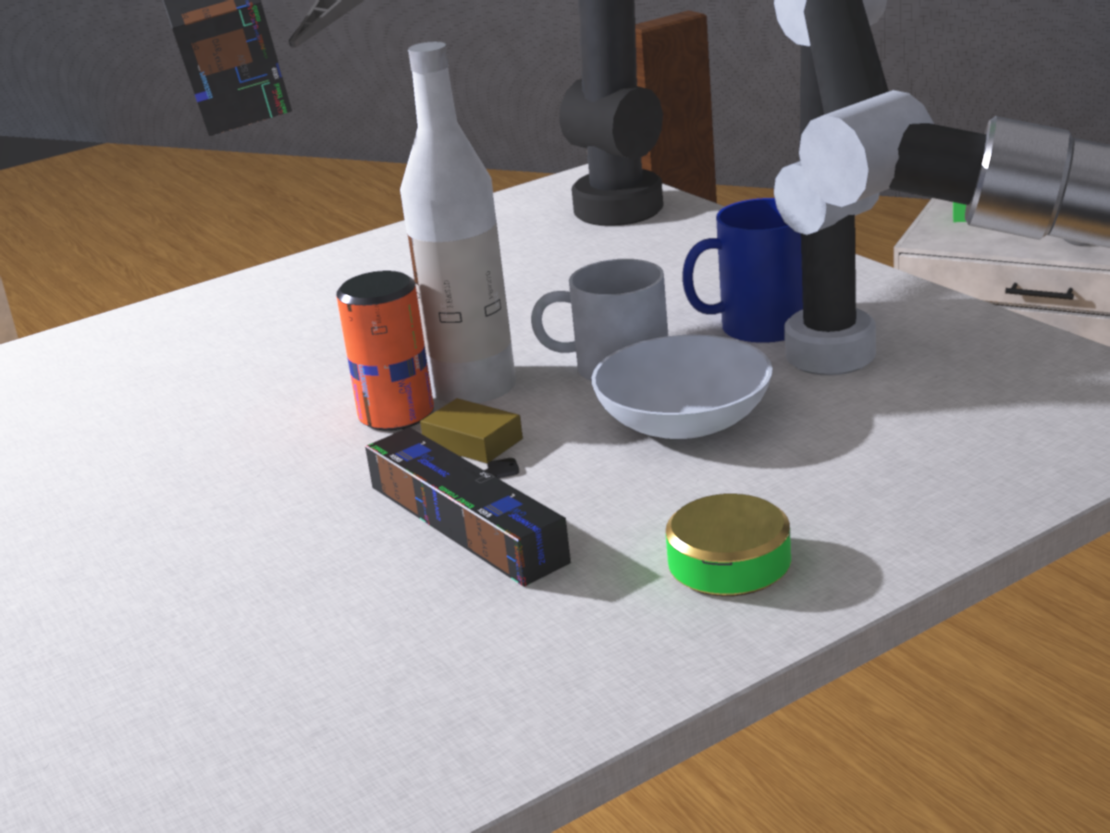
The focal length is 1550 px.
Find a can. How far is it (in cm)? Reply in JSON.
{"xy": [728, 544], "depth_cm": 103.2}
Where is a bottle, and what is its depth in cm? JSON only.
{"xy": [454, 245], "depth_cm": 126.9}
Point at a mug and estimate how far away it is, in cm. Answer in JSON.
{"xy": [608, 313], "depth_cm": 131.0}
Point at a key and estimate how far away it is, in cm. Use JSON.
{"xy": [503, 467], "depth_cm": 122.1}
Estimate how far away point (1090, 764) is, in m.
2.169
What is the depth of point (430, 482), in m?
1.139
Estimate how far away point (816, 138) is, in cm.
98.0
